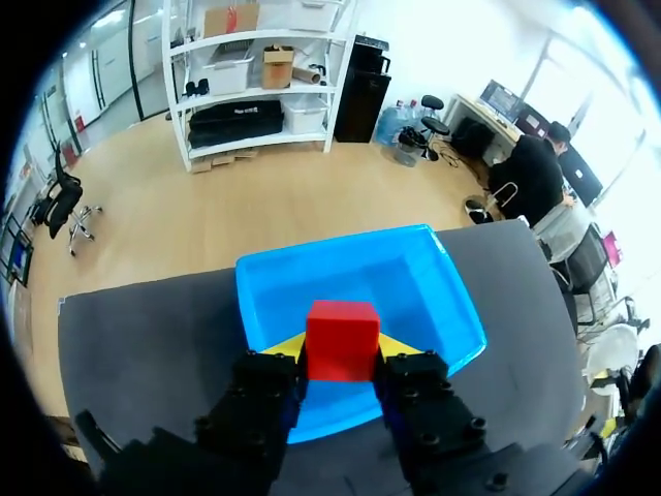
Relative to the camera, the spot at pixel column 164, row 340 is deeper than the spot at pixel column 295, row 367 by 10.3 centimeters.
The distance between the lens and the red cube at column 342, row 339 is 9.3 centimeters.
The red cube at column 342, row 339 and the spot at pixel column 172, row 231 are 137.7 centimeters apart.
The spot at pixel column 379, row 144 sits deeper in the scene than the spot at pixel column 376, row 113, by 32.7 centimeters.
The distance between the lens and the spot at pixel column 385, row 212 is 140.3 centimeters.
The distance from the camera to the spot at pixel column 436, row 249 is 24.2 centimeters.
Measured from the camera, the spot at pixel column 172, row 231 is 101.8 centimeters away.
